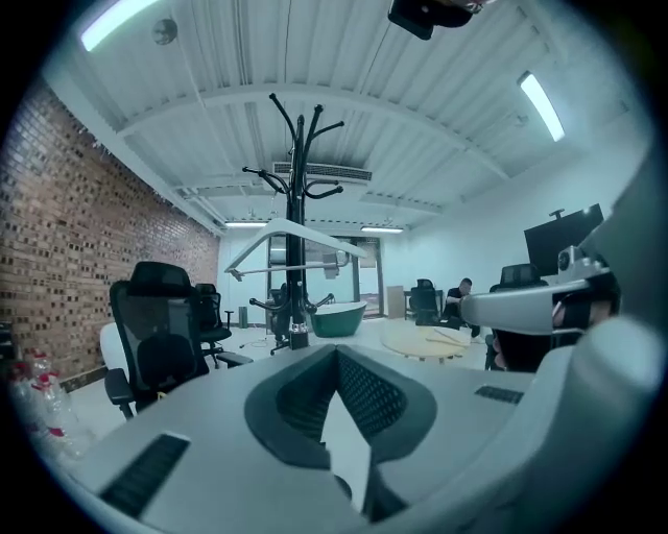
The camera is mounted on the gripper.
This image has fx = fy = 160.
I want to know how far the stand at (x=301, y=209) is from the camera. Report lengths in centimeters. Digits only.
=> 59.8
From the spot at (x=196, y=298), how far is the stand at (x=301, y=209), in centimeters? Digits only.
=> 121.3
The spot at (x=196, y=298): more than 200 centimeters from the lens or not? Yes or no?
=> No
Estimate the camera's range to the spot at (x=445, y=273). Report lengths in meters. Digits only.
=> 4.617
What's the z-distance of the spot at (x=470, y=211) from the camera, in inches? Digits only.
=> 143.8
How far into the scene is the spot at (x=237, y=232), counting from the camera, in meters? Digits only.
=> 5.450
